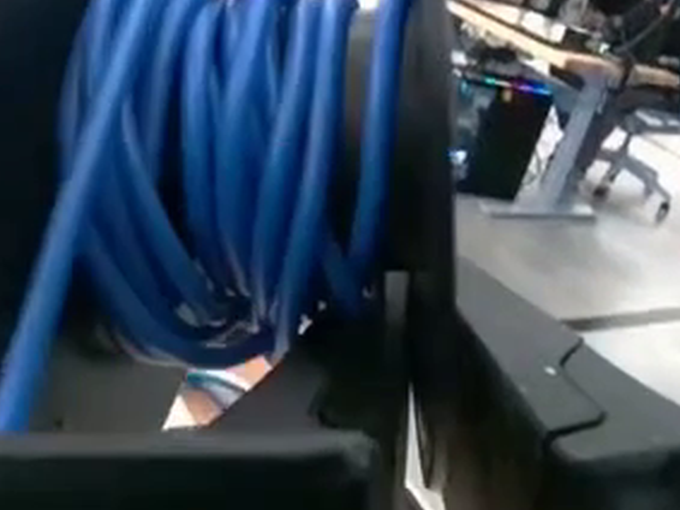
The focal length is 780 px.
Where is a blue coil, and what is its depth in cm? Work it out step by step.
Location: (205, 80)
Edge pixels: (63, 170), (375, 240)
Size in pixels = √((375 − 63)² + (240 − 170)²) = 320 px
Actual size ≈ 3.6 cm
Depth = focal length × actual size / size in pixels = 780 × 3.6 / 320 = 8.8 cm
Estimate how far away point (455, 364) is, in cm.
7.8
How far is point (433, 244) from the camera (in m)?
0.079
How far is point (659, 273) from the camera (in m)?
3.154
